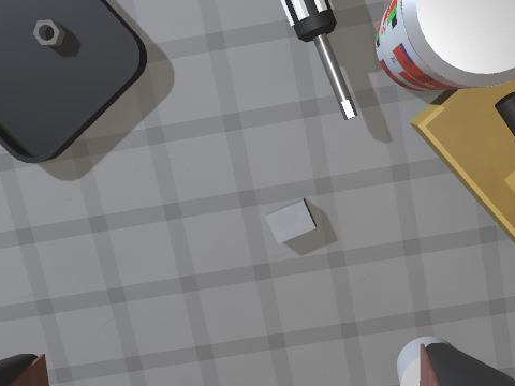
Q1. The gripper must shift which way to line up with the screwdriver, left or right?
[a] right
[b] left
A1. a

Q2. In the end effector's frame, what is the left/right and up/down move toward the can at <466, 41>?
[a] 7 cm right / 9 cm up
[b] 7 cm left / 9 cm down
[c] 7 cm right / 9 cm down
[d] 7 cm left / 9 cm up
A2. a

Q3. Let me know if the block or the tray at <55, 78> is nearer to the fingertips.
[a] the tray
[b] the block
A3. b

